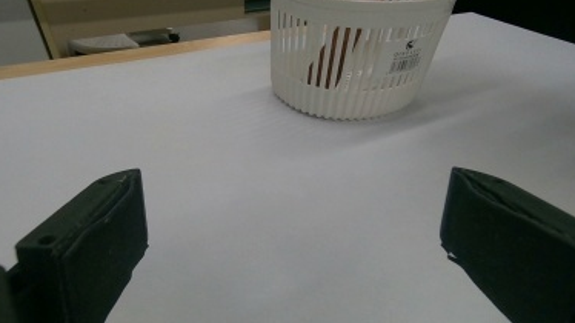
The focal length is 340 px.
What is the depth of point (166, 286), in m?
0.170
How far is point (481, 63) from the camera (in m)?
0.406
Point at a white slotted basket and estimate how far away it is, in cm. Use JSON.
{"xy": [352, 46], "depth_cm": 25.0}
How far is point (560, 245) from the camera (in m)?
0.060
